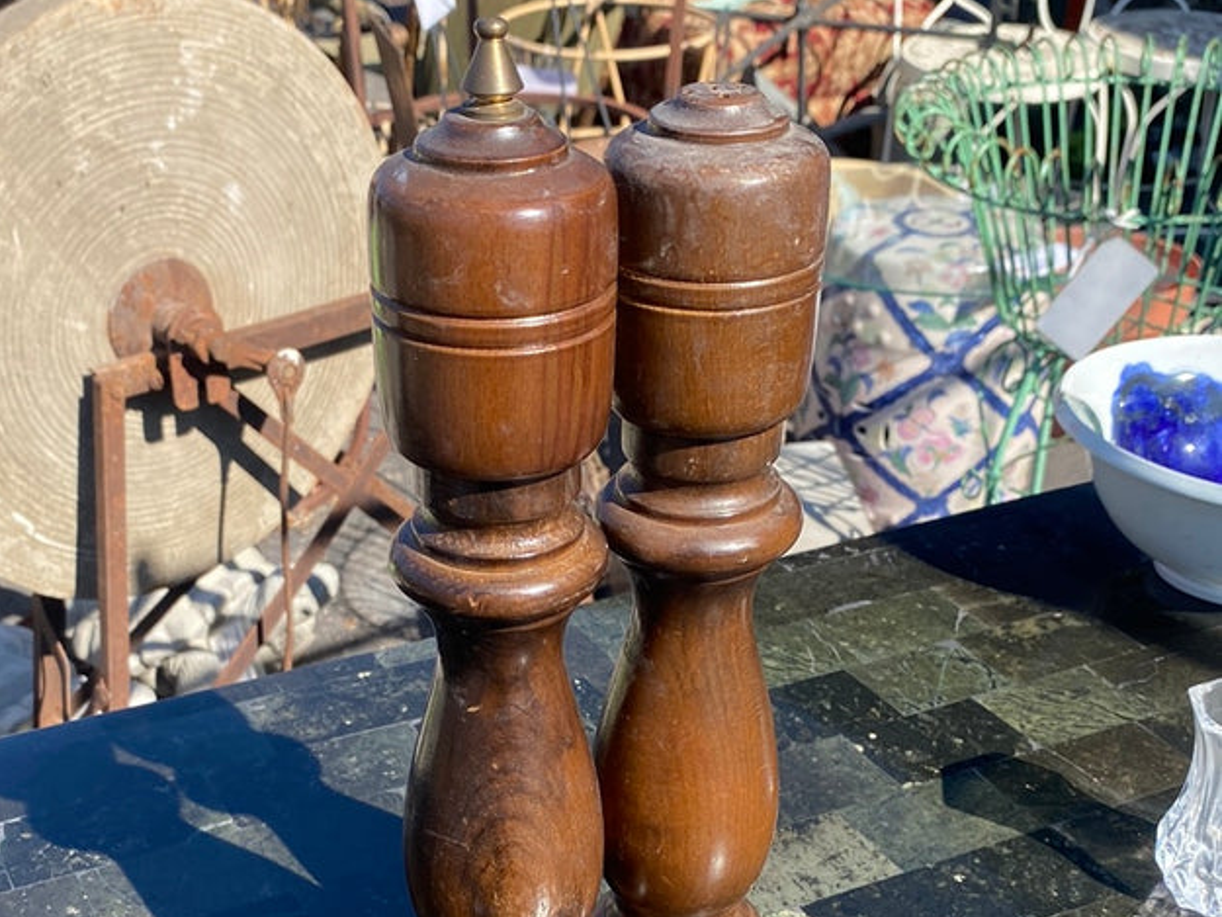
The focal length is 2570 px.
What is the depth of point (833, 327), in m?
2.02
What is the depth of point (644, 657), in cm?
94.8
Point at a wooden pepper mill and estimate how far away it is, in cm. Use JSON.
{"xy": [503, 605], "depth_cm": 87.0}
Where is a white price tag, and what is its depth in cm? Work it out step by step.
Pixel: (1095, 296)
Edge pixels: (1054, 345), (1136, 249)
Apparent size = sqrt((1136 - 1054)^2 + (345 - 249)^2) = 126 px
Physical size: about 7.1 cm
Depth = focal length * physical size / apparent size = 2570 * 7.1 / 126 = 144.8 cm
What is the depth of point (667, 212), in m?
0.86
